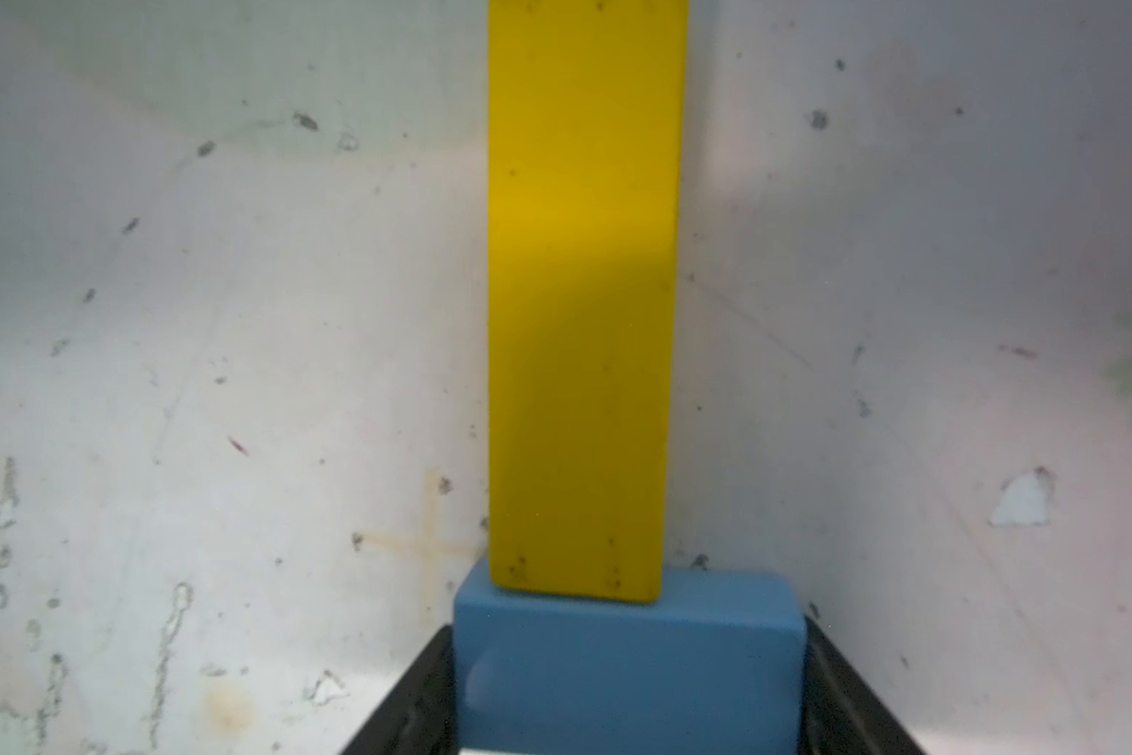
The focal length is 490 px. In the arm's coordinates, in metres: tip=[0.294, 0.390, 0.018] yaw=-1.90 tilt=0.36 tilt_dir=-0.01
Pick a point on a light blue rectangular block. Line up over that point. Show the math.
Light blue rectangular block: at (623, 693)
Going straight down, the gripper lands at: (610, 635)
Gap right in the image ≈ 0.004 m
Gap up in the image ≈ 0.001 m
Image right, in the arm's axes = (cos(yaw), sin(yaw)) = (cos(-1.90), sin(-1.90)) = (-0.323, -0.946)
Image up, in the arm's axes = (-sin(yaw), cos(yaw)) = (0.946, -0.323)
Move = gap right · image right + gap up · image up = 0.004 · (-0.323, -0.946) + 0.001 · (0.946, -0.323) = (0.000, -0.004) m
Target = tip + move = (0.294, 0.390) + (0.000, -0.004) = (0.294, 0.386) m
Distance to move = √(0.000² + (-0.004)²) = 0.004 m
Already lined up (within 0.02 m)? 0.004 < 0.02, so yes
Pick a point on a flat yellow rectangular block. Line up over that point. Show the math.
Flat yellow rectangular block: at (587, 286)
Going straight down, the gripper lands at: (610, 635)
Gap right in the image ≈ -0.002 m
Gap up in the image ≈ 0.063 m
Image right, in the arm's axes = (cos(yaw), sin(yaw)) = (cos(-1.90), sin(-1.90)) = (-0.323, -0.946)
Image up, in the arm's axes = (-sin(yaw), cos(yaw)) = (0.946, -0.323)
Move = gap right · image right + gap up · image up = -0.002 · (-0.323, -0.946) + 0.063 · (0.946, -0.323) = (0.060, -0.018) m
Target = tip + move = (0.294, 0.390) + (0.060, -0.018) = (0.354, 0.372) m
Distance to move = √(0.060² + (-0.018)²) = 0.063 m
Already lined up (within 0.02 m)? 0.063 ≥ 0.02, so no
